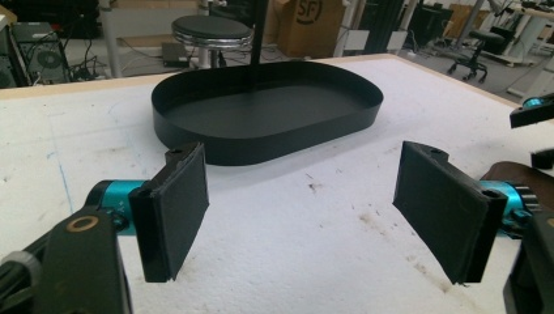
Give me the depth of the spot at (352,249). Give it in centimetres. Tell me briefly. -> The estimated depth of the spot at (352,249) from the camera is 20.3 cm.
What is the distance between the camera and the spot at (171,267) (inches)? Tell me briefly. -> From where the picture was taken, the spot at (171,267) is about 2.9 in away.
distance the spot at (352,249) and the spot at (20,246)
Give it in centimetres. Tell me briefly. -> The 3D distance between the spot at (352,249) and the spot at (20,246) comes to 21.0 cm.
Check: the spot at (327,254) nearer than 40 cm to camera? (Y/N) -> Y.
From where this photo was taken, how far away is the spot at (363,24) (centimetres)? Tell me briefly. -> The estimated depth of the spot at (363,24) from the camera is 233.7 cm.
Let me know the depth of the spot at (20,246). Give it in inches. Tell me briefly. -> The spot at (20,246) sits 6.6 in from the camera.
